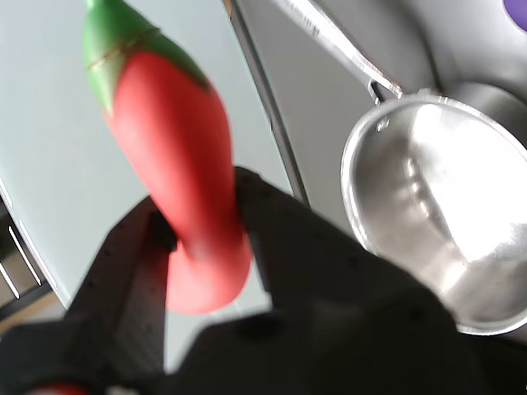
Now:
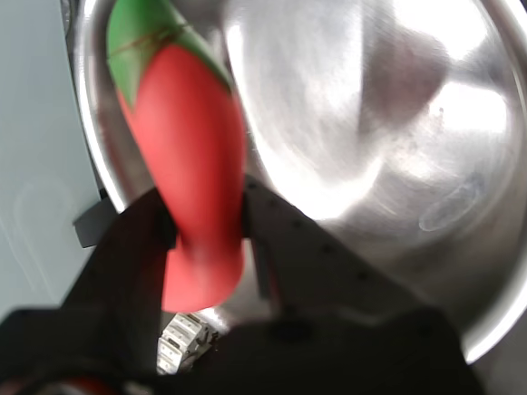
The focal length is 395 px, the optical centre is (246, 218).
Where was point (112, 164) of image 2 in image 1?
[367, 232]
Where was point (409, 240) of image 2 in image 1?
[525, 257]
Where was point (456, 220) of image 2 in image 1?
out of view
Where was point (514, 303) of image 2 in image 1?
out of view
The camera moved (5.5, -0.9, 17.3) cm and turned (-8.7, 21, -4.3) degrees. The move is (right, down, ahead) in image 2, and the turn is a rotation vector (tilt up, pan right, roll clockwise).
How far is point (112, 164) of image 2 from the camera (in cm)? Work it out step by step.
Match in image 1: (367, 232)
Lens distortion: too large to triangulate
Depth by eye ≈ 21.3 cm
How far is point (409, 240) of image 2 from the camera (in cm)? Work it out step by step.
Match in image 1: (525, 257)
Lens distortion: too large to triangulate
Depth by eye ≈ 20.4 cm
